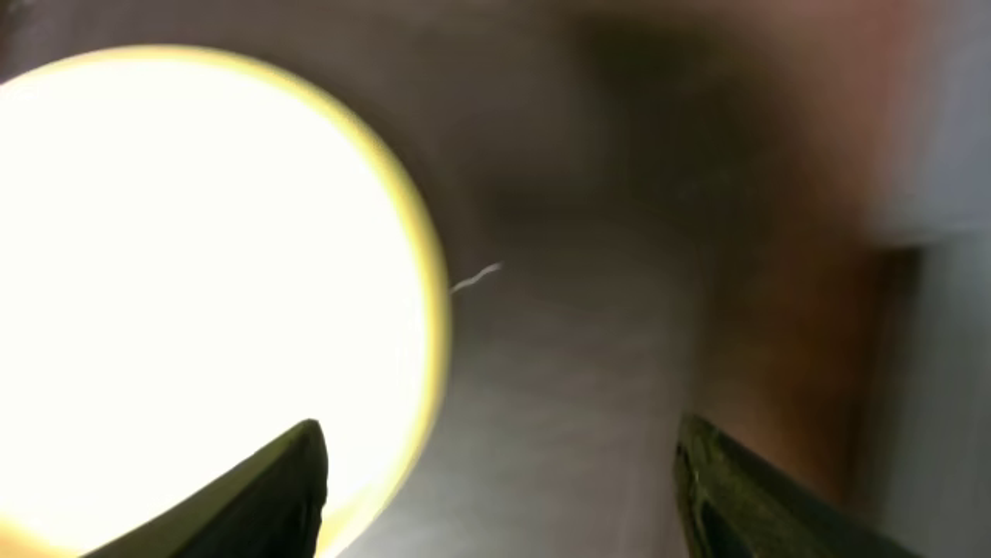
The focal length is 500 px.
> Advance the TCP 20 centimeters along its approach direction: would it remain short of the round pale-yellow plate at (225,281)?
No.
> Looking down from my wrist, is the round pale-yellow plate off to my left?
Yes.
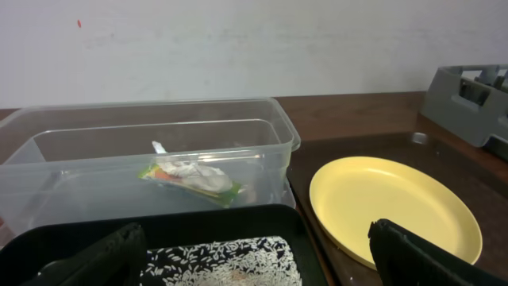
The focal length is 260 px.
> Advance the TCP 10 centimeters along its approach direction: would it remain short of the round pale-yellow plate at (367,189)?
Yes.
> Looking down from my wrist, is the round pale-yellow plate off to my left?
No.
